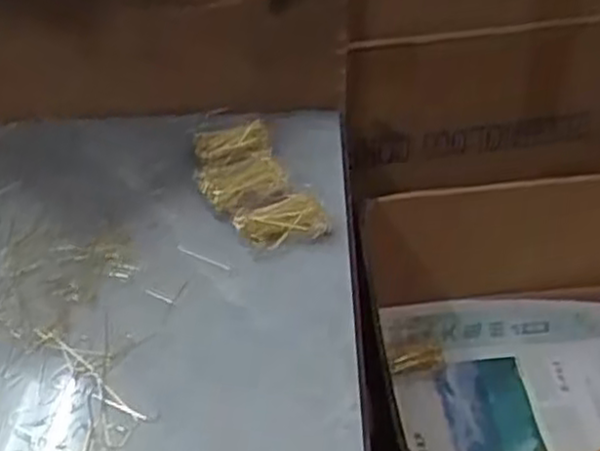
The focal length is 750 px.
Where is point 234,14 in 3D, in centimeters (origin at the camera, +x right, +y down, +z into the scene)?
(-6.3, -20.2, 71.2)

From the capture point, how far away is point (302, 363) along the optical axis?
0.50m

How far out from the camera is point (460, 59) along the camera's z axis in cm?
81.6

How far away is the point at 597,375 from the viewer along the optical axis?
2.748 feet

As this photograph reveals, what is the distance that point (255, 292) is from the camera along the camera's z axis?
0.56 metres

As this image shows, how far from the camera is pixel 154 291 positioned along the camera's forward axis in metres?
0.57

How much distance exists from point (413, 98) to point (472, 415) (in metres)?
0.35

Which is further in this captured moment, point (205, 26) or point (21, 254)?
point (205, 26)

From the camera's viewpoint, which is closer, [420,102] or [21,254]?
[21,254]

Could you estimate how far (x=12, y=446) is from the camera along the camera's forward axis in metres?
0.46

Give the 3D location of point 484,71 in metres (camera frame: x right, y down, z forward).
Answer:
(0.202, -0.168, 0.821)

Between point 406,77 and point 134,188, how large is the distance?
12.79 inches

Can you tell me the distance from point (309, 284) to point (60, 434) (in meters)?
0.21

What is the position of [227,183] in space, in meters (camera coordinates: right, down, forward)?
(-0.064, -0.038, 0.660)

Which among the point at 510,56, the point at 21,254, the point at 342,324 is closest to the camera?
the point at 342,324

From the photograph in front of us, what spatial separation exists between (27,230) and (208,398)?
26.6 cm

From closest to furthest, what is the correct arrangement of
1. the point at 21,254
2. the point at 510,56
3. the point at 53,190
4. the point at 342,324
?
the point at 342,324
the point at 21,254
the point at 53,190
the point at 510,56

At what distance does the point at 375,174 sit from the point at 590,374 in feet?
1.08

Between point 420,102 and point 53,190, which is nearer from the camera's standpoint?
point 53,190

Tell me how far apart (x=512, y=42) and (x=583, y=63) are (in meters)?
0.09

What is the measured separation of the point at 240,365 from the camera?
504mm

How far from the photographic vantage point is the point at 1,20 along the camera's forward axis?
751 millimetres

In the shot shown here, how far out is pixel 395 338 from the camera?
2.887 ft
